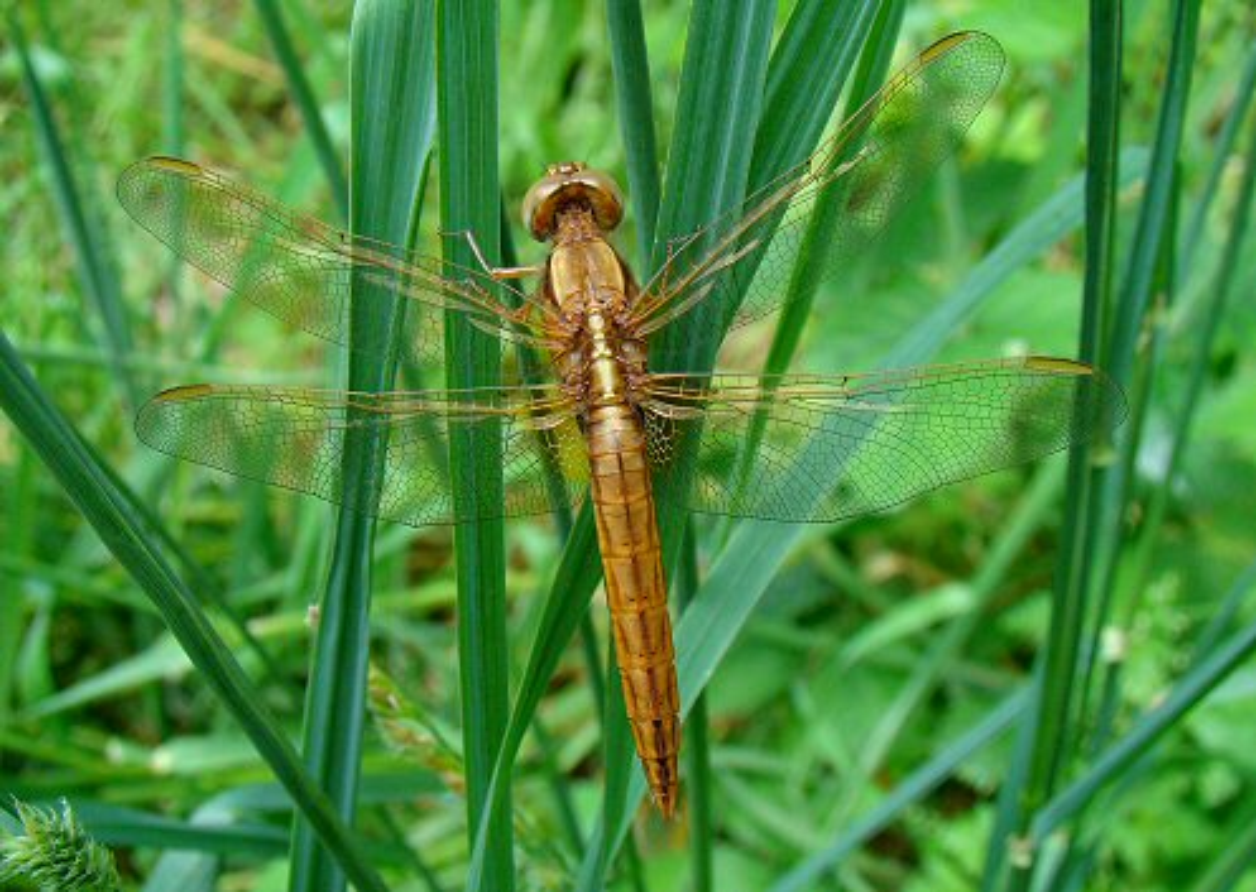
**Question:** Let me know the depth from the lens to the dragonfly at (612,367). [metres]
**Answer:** 0.138 m

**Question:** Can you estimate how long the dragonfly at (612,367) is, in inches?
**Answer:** 2.4 in

